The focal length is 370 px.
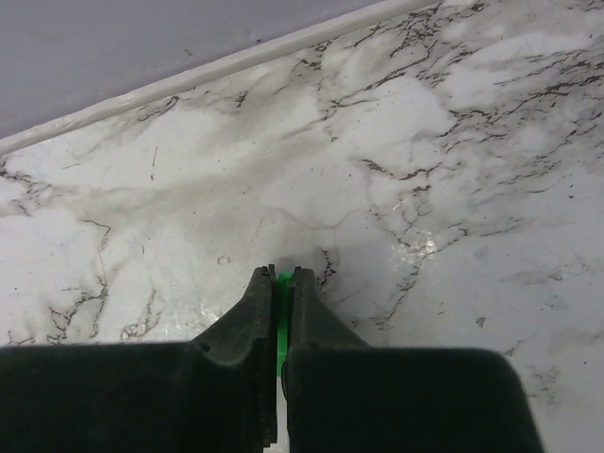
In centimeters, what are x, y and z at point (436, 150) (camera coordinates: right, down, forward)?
(5.3, -3.2, 15.0)

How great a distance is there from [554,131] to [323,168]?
3.63 inches

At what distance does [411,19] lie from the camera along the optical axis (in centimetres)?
15.2

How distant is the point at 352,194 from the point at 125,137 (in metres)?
0.105

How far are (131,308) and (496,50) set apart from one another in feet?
0.621

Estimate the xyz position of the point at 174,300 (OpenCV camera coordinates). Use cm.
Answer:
(-5.7, 3.1, 16.2)

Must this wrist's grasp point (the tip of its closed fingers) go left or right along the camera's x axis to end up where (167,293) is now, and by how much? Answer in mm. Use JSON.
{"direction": "left", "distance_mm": 55}

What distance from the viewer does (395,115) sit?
15.2cm

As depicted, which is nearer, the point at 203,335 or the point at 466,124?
the point at 203,335

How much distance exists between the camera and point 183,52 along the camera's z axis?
0.160 m

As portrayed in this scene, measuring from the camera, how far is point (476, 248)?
0.147 m

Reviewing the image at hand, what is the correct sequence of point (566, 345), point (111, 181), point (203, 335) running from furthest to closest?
1. point (111, 181)
2. point (566, 345)
3. point (203, 335)

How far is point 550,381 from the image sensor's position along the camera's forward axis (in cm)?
14.3

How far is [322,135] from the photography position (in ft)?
0.510

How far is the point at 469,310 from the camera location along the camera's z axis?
147 mm

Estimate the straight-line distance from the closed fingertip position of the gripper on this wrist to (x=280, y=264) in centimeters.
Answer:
1.0

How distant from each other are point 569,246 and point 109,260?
19.3cm

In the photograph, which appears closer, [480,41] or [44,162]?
[480,41]

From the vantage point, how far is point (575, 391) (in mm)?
142

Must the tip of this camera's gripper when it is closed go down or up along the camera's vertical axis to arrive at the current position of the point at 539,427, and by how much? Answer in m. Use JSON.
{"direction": "down", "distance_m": 0.058}

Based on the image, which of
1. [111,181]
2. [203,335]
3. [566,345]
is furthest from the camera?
[111,181]

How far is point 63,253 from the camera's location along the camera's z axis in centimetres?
16.9

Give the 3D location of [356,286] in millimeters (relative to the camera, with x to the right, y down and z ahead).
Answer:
(21, 24, 153)

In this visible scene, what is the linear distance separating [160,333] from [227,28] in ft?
0.441

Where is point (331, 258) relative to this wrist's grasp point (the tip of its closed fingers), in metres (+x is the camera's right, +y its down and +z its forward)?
(0.017, -0.007, 0.005)

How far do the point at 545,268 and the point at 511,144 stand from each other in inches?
1.99

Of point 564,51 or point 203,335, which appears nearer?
point 203,335
